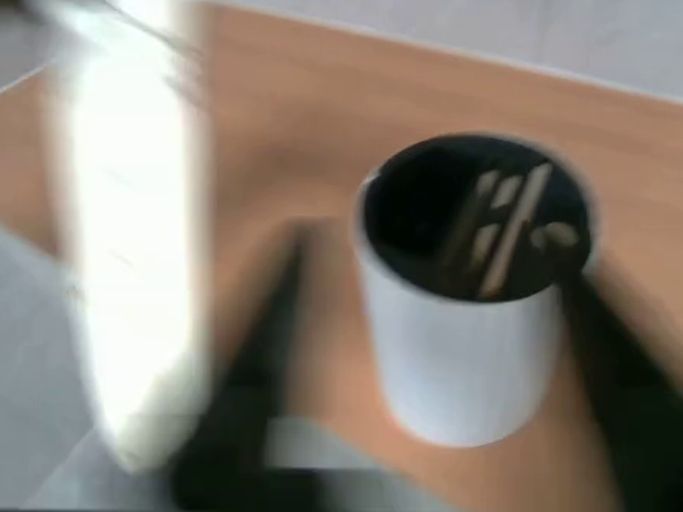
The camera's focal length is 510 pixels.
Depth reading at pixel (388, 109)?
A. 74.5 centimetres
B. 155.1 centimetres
A
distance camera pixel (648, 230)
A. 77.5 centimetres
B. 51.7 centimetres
B
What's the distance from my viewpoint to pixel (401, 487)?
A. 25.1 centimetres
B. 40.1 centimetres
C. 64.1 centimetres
B
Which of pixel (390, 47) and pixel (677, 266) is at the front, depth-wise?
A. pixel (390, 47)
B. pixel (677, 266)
B
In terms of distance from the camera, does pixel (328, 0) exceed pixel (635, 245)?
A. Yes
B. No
A
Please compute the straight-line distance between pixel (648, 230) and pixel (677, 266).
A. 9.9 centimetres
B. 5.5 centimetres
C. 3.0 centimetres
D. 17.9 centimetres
B
